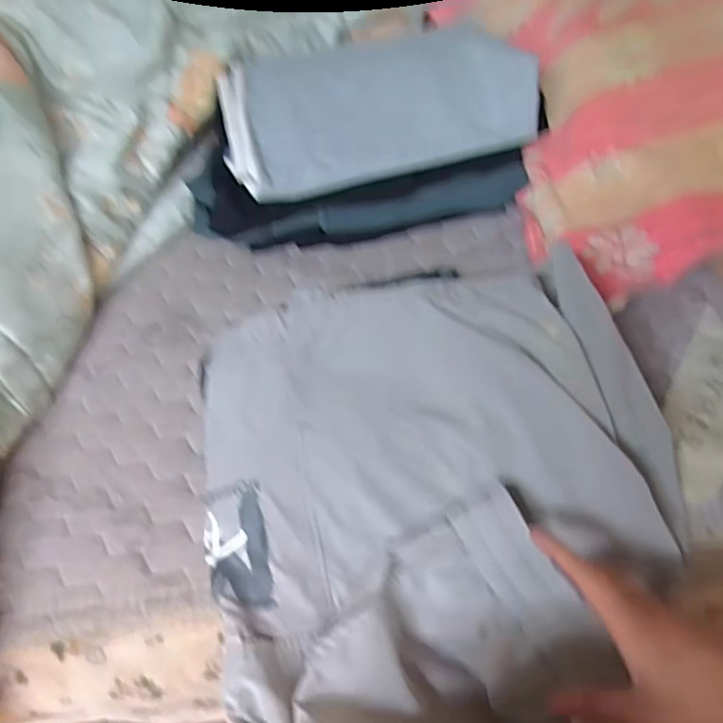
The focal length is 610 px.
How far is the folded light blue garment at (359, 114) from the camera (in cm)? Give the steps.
Endpoints: (226, 138), (538, 85)
True span: about 32.4 cm
Span in the image = sqrt((538 - 226)^2 + (138 - 85)^2) = 316 px
Depth = focal length * true span / span in the image = 610 * 32.4 / 316 = 62.5 cm
